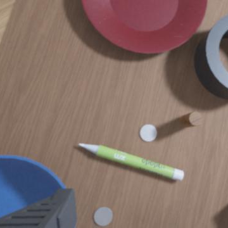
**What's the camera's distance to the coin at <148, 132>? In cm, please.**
Approximately 34 cm.

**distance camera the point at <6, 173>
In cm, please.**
Estimated at 32 cm.

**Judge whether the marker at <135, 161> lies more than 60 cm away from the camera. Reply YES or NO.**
NO

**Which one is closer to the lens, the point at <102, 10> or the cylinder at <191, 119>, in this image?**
The cylinder at <191, 119> is closer.

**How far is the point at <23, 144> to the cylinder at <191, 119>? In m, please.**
Roughly 0.21 m.

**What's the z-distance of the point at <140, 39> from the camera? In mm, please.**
Around 344 mm.

